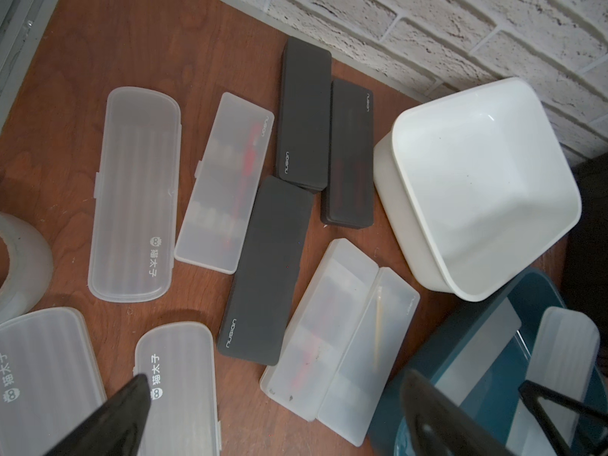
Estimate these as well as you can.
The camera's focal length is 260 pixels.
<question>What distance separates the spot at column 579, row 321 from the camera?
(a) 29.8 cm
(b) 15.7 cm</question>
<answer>(a) 29.8 cm</answer>
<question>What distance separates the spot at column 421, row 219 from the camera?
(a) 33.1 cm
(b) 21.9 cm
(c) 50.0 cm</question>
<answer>(a) 33.1 cm</answer>
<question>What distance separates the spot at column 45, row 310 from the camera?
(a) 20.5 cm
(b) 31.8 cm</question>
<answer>(a) 20.5 cm</answer>
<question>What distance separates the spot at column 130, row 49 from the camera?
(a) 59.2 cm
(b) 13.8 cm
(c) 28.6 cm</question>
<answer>(c) 28.6 cm</answer>
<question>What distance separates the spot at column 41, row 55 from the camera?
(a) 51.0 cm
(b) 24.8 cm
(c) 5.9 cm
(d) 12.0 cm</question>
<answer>(b) 24.8 cm</answer>
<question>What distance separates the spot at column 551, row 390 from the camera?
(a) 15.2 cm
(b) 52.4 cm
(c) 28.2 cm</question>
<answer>(c) 28.2 cm</answer>
